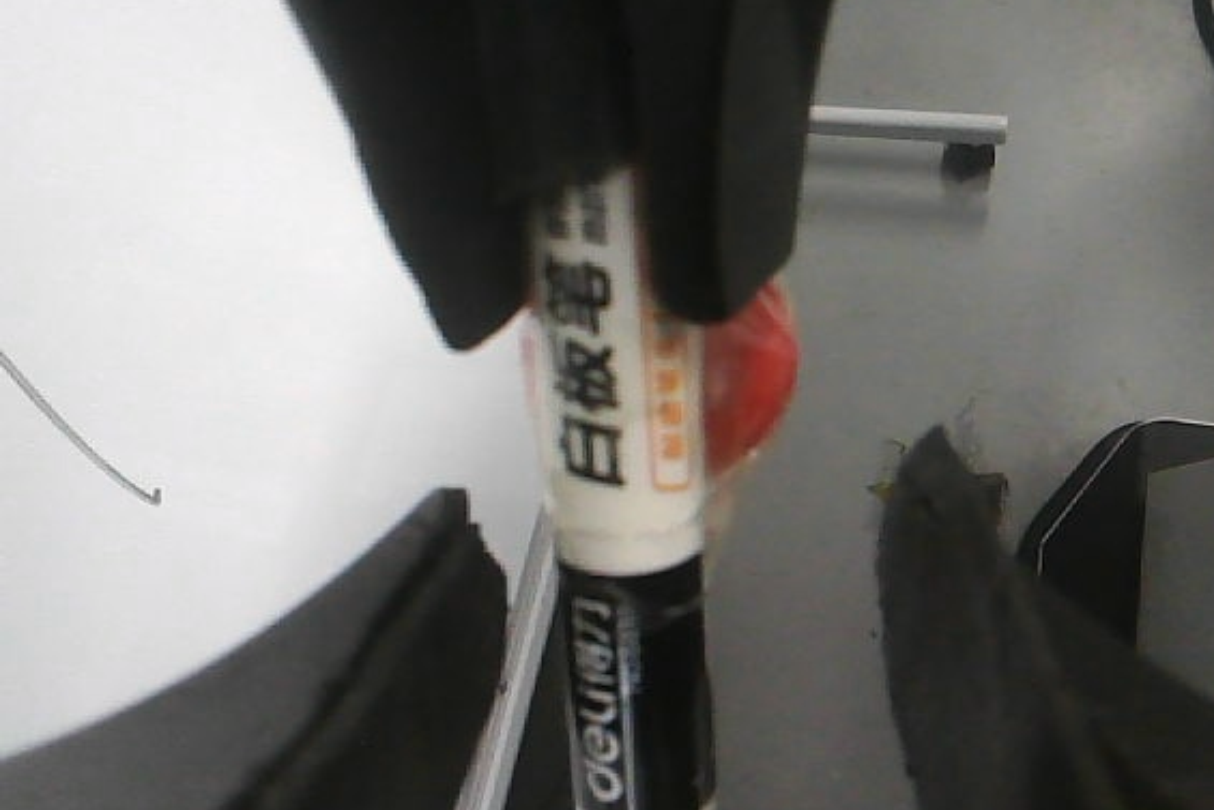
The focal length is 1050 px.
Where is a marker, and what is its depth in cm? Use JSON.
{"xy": [613, 364], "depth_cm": 9.1}
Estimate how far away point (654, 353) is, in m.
0.09
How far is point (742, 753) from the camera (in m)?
1.03
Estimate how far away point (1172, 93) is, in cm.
120.7
